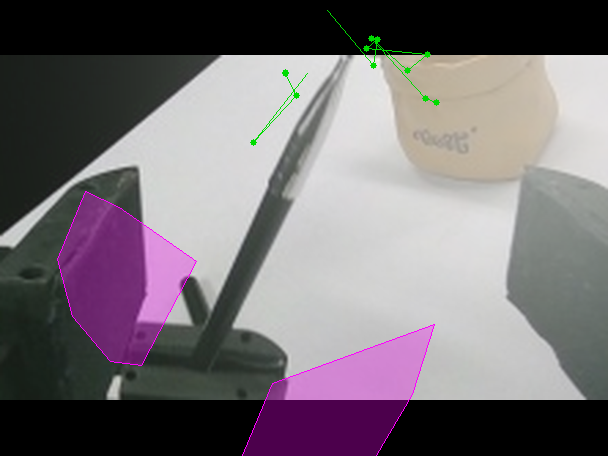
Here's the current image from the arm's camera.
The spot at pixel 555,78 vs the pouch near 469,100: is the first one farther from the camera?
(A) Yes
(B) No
(A) Yes
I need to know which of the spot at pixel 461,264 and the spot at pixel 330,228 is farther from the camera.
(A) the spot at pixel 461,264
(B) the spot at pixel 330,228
(B) the spot at pixel 330,228
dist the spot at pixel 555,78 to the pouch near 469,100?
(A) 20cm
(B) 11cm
(B) 11cm
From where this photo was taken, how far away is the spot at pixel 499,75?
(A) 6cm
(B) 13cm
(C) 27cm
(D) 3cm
(C) 27cm
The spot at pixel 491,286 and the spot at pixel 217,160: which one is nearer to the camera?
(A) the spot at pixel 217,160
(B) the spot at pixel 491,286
(B) the spot at pixel 491,286
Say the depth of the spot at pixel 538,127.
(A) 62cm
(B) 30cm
(B) 30cm
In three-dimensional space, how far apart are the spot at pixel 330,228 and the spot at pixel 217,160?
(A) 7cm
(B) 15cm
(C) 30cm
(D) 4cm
(B) 15cm
